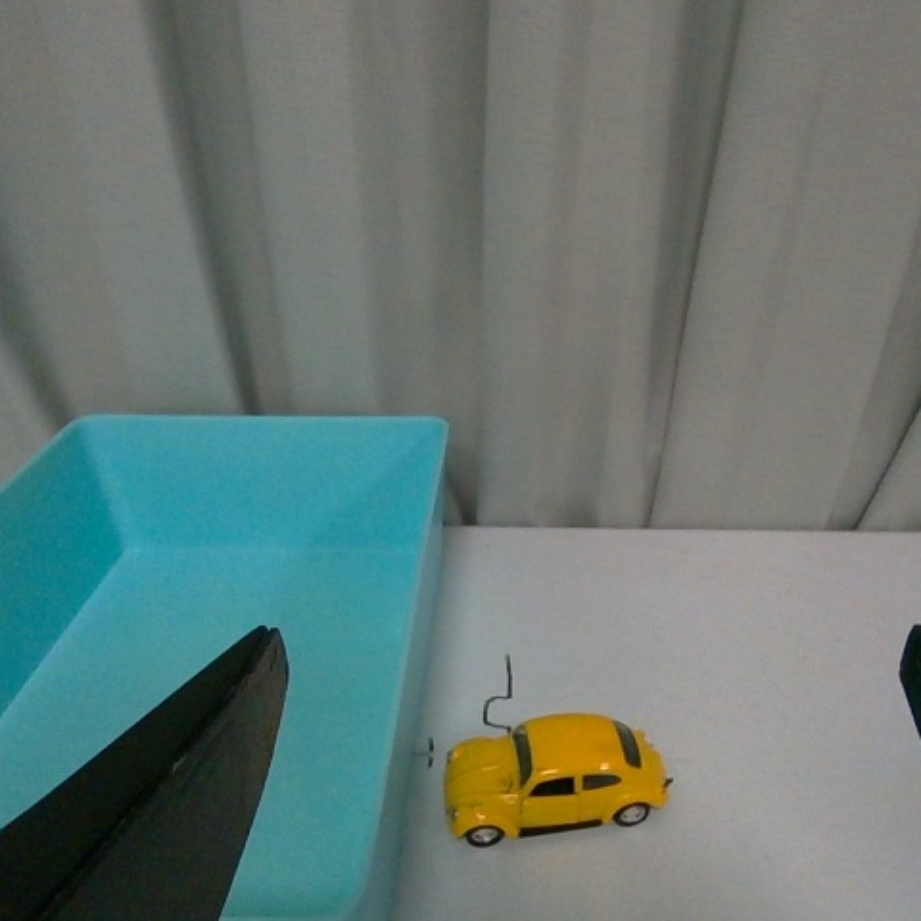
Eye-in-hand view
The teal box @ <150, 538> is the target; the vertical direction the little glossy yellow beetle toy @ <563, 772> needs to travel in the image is up.
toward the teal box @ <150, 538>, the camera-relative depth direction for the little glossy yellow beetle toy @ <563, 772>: farther
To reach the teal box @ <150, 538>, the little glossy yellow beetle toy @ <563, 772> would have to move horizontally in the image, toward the left.
